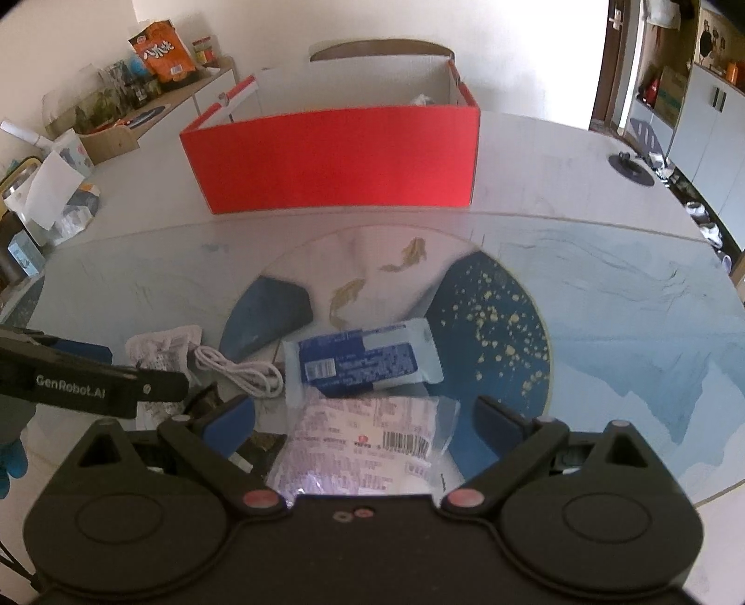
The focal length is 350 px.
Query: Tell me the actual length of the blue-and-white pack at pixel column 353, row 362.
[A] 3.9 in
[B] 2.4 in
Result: [A] 3.9 in
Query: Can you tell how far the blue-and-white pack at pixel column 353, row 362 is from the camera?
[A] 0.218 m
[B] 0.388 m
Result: [A] 0.218 m
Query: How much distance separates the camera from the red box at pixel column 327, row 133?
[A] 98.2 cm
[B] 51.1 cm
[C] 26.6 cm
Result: [C] 26.6 cm
